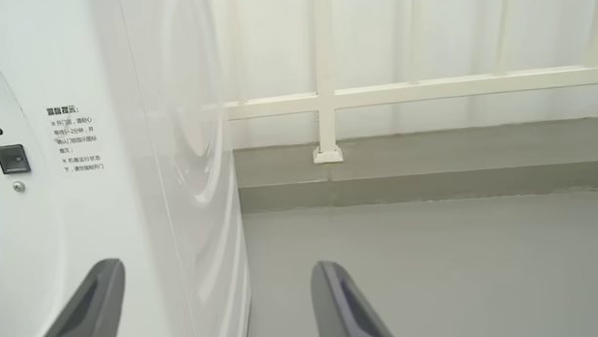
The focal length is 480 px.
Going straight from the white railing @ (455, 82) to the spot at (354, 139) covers 0.30 m.
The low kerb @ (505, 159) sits 1.25 m from the camera.
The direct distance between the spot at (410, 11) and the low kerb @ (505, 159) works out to 0.42 m.
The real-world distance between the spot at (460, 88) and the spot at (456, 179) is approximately 0.23 m.
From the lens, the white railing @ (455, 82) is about 1.28 m away.
